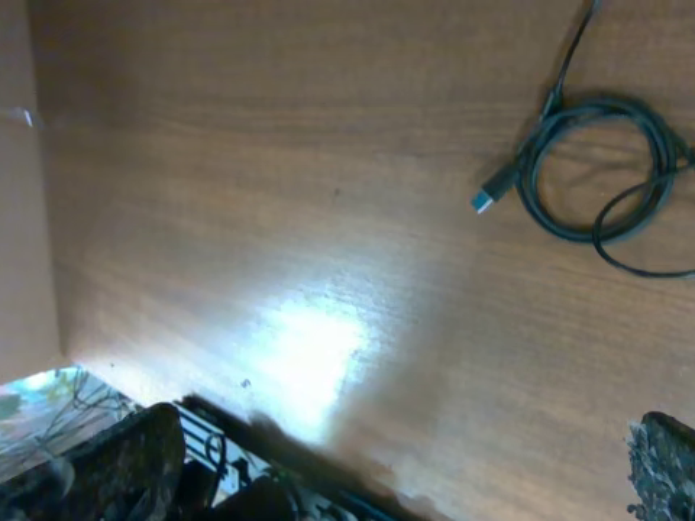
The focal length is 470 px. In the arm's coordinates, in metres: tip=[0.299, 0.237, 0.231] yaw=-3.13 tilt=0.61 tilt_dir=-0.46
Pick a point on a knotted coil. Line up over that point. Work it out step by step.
Knotted coil: pixel (533, 190)
Going straight down, the gripper lands at: (616, 265)
Gap right in the picture ~ -0.053 m
Gap up in the picture ~ 0.046 m
Picture right, in the arm's axes = (cos(yaw), sin(yaw)) = (cos(-3.13), sin(-3.13)) = (-1.000, -0.012)
Picture up, in the arm's axes = (-sin(yaw), cos(yaw)) = (0.012, -1.000)
Move = gap right * picture right + gap up * picture up = -0.053 * (-1.000, -0.012) + 0.046 * (0.012, -1.000) = (0.054, -0.045) m
New position = tip + move = (0.299, 0.237) + (0.054, -0.045) = (0.353, 0.192) m
Distance to move = sqrt(0.054**2 + (-0.045)**2) = 0.070 m
Lined up to begin with (within 0.02 m)? 0.070 >= 0.02, so no
